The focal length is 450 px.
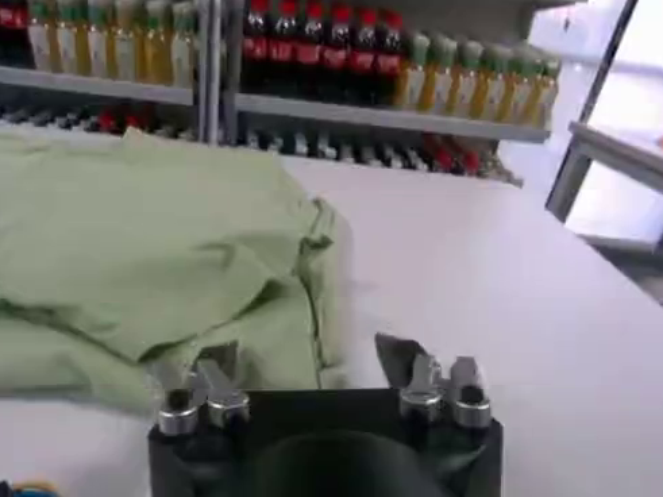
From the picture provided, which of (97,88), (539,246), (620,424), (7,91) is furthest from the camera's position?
(7,91)

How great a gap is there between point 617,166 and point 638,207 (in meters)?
1.45

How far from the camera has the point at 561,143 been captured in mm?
1782

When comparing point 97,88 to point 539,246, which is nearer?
point 539,246

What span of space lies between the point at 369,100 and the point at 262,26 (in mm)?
344

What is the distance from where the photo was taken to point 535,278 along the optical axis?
384mm

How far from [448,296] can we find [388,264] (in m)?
0.06

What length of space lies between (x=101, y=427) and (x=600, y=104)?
2.19 m

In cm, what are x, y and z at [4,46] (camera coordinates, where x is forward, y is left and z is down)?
(111.5, 85.9, -53.0)

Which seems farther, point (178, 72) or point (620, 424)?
point (178, 72)

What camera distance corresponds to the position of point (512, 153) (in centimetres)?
175.1

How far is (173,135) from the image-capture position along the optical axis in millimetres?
1310

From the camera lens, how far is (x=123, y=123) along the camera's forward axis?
4.132 feet

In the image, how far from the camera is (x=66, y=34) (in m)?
1.10

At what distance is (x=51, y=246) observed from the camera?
0.955 ft

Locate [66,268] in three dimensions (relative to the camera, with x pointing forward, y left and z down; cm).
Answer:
(27.0, 16.7, 1.2)

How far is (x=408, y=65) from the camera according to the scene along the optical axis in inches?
47.77

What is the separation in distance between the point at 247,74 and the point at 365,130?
44.6cm

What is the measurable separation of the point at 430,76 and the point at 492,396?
1128mm

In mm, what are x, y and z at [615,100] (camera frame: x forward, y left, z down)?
(1903, -1151, -601)

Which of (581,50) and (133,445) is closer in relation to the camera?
(133,445)

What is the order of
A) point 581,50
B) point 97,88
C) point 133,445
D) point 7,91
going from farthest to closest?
point 581,50 > point 7,91 > point 97,88 > point 133,445

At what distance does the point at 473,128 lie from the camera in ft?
4.23
